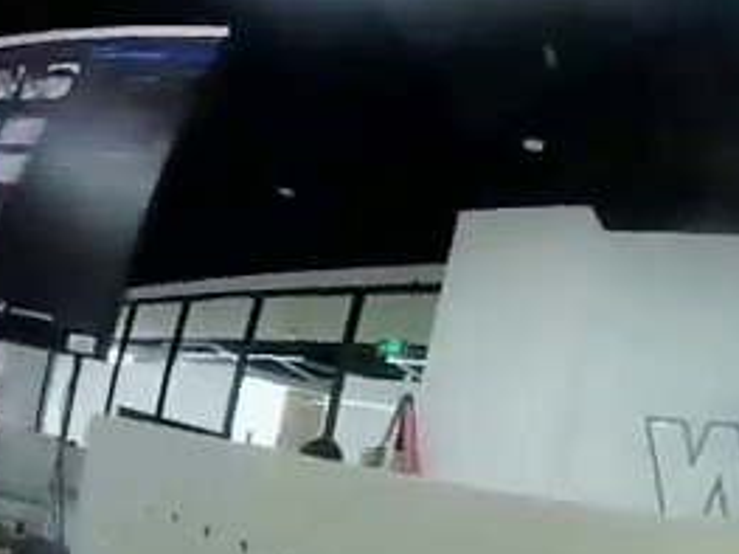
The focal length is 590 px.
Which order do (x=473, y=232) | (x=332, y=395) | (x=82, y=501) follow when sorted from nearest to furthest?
(x=82, y=501)
(x=473, y=232)
(x=332, y=395)

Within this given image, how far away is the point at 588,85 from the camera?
219.1cm

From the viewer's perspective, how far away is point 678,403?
7.548 ft

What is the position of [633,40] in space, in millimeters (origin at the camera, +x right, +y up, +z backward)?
(872, 907, -1911)

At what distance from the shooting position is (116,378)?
225.78 inches

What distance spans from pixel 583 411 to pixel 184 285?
4.016m

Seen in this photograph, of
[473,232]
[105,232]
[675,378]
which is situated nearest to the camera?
[105,232]

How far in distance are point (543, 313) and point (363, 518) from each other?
2717mm

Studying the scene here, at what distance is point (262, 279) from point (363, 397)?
144.6 cm

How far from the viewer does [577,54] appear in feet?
6.819

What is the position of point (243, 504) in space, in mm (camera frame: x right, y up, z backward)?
(-54, -85, -221)

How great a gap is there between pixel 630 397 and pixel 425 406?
0.998 metres

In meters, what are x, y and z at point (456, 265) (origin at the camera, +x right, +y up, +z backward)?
(0.458, 0.058, -3.129)

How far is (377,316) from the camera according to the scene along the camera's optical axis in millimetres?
4056

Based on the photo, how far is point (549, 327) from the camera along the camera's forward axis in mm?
2722

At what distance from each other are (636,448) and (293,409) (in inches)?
104.33

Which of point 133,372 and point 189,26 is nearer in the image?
point 189,26

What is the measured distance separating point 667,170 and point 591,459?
136.2 centimetres

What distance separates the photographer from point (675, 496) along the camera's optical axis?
2156 millimetres

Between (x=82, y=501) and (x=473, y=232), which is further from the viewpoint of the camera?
(x=473, y=232)

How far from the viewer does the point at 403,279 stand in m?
3.972

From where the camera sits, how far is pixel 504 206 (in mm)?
3056
